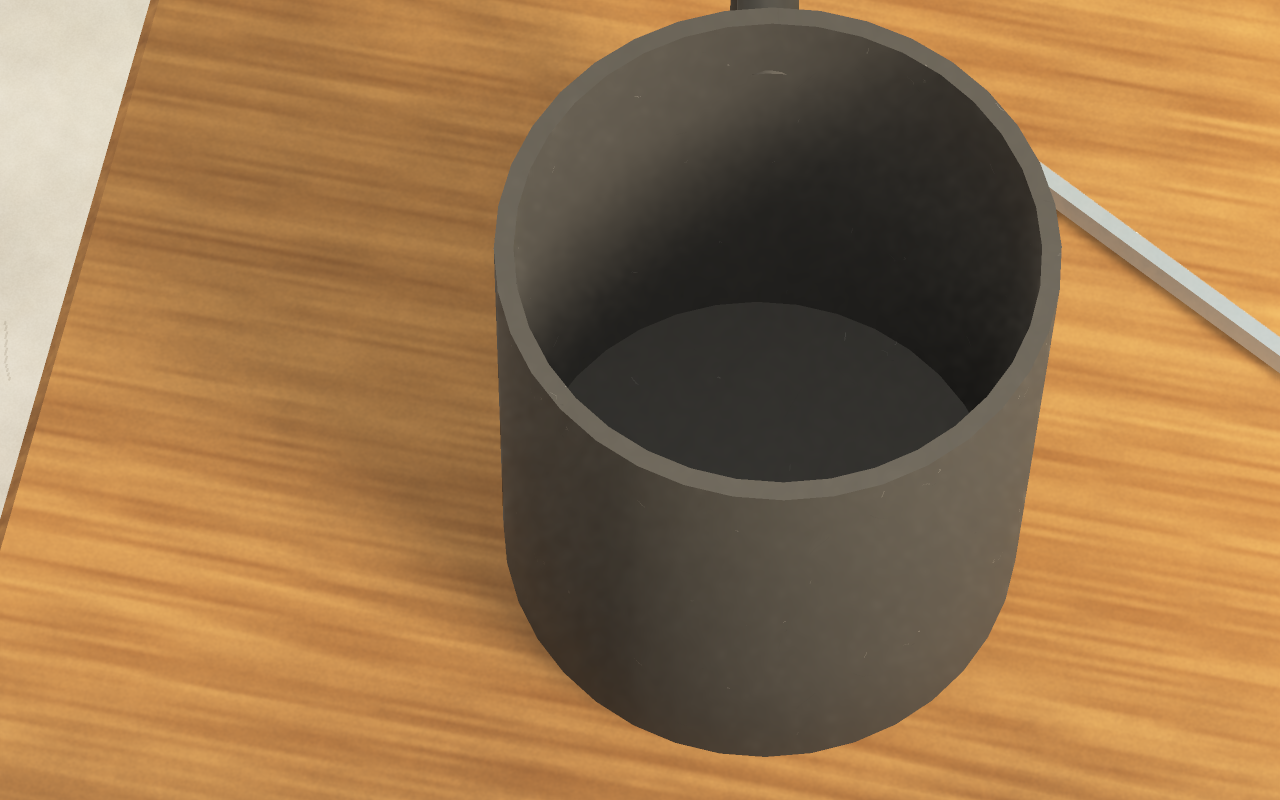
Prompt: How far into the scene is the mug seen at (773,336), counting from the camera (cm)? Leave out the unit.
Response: 86.8

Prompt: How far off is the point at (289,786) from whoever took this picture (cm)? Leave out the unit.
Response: 83.2

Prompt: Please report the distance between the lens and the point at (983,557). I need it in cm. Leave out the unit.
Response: 80.7

